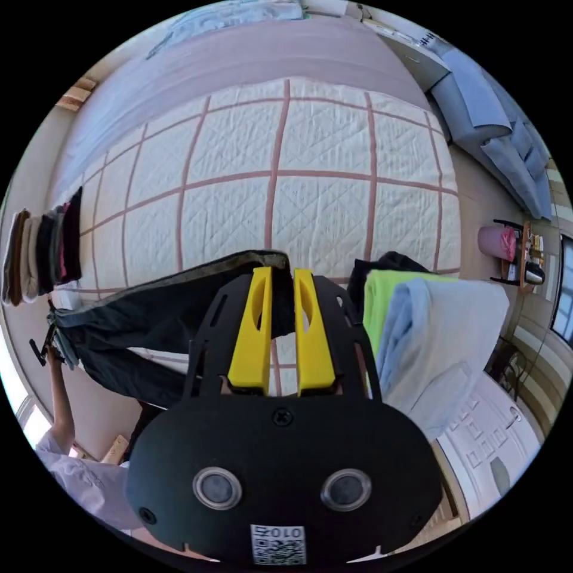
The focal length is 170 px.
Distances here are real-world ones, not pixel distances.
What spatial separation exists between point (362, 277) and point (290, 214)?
15.3 centimetres

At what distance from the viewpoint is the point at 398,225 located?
0.805 feet

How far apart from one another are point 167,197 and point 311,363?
0.38 m

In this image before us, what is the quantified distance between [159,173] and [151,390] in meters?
0.59

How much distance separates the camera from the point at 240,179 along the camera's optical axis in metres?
0.24

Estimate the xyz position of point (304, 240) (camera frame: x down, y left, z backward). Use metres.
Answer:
(-0.086, -0.032, -0.266)

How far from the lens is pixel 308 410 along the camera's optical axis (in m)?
0.05

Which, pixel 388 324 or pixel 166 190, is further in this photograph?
pixel 166 190

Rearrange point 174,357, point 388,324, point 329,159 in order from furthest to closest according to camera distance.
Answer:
point 174,357
point 329,159
point 388,324

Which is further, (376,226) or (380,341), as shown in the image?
(376,226)

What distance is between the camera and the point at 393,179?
0.23 meters

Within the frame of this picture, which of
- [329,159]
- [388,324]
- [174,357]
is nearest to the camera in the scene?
[388,324]

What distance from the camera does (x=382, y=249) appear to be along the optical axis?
25.9cm

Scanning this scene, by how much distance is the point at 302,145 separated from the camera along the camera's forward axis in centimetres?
22.4

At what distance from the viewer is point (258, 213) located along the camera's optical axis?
259 millimetres

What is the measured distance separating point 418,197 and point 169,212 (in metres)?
0.48

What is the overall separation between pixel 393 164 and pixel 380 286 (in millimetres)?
257

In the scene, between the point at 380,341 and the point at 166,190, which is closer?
the point at 380,341

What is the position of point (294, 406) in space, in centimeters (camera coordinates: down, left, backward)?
(3.7, -0.3, -4.7)

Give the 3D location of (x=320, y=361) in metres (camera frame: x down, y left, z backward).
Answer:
(0.029, -0.015, -0.066)

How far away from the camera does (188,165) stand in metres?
0.24

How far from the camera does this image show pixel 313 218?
256 millimetres
